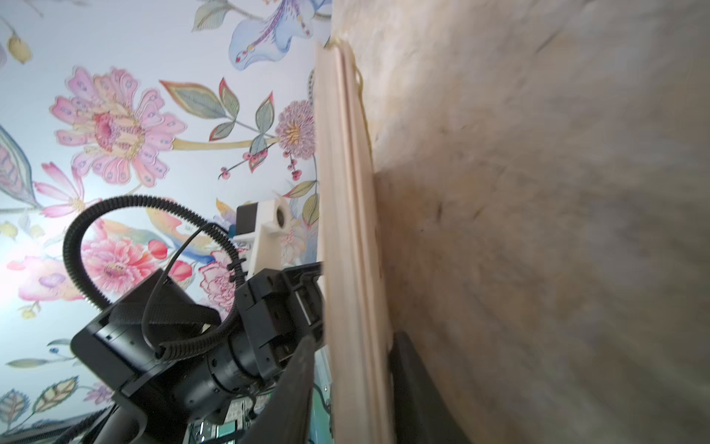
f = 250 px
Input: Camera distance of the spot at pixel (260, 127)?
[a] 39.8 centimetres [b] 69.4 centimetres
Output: [a]
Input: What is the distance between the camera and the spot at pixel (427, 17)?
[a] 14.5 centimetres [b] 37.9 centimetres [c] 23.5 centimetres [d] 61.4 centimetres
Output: [a]
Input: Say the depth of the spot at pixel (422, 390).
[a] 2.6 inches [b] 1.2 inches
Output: [a]
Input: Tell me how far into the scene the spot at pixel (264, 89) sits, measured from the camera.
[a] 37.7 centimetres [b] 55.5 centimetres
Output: [a]
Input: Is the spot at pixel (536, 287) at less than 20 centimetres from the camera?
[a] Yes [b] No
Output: [a]
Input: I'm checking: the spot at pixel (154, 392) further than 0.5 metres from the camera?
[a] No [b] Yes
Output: [a]
